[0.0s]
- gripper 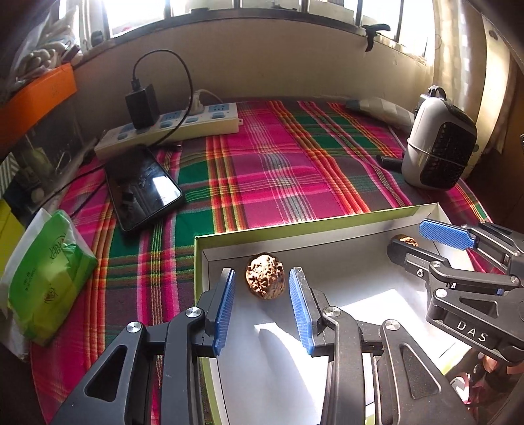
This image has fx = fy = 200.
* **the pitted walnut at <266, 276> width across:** 25 millimeters.
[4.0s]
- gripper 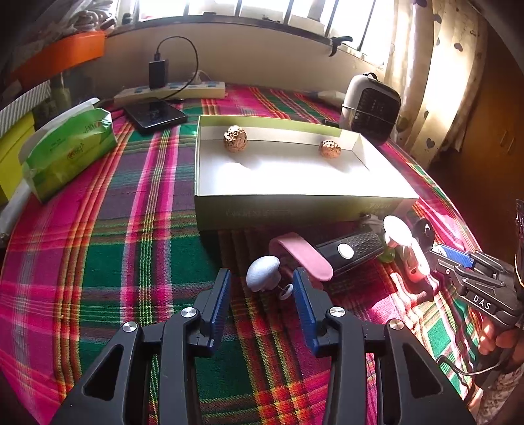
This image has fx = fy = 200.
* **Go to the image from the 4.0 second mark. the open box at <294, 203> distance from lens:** 147 millimeters.
